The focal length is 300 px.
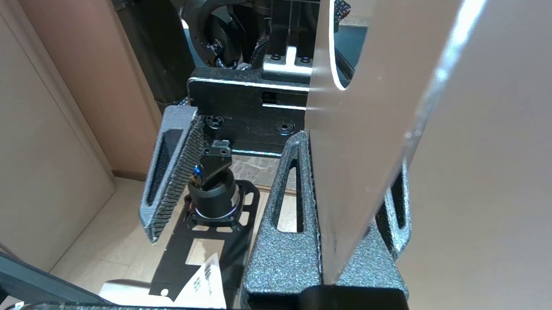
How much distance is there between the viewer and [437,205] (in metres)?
0.72

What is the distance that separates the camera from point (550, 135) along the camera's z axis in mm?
364

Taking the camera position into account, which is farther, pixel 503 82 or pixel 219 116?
pixel 503 82

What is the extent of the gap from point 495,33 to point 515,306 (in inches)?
17.60

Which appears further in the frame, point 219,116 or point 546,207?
point 546,207

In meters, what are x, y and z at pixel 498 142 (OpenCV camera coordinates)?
(0.362, -0.020, 0.481)

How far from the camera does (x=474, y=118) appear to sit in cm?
57.6

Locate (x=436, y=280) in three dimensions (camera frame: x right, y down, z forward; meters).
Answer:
(0.363, 0.286, 0.667)

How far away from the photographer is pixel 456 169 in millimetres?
634

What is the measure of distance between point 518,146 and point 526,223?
0.11m

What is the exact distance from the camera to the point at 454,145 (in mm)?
658

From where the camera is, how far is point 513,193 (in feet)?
1.41

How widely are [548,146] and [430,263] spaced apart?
44.4cm

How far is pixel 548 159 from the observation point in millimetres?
363

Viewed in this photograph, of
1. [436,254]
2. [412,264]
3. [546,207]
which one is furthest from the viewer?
[412,264]

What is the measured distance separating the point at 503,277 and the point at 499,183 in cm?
14.0

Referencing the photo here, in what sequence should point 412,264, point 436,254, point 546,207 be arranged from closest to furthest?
point 546,207, point 436,254, point 412,264

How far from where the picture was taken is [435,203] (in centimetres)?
72.9

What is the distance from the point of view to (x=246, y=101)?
180 mm

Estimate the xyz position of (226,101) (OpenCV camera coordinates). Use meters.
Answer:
(-0.031, -0.032, 0.181)

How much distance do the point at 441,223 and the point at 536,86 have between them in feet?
1.23

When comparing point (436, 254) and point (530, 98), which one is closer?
point (530, 98)

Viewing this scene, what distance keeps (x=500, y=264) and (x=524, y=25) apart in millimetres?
362
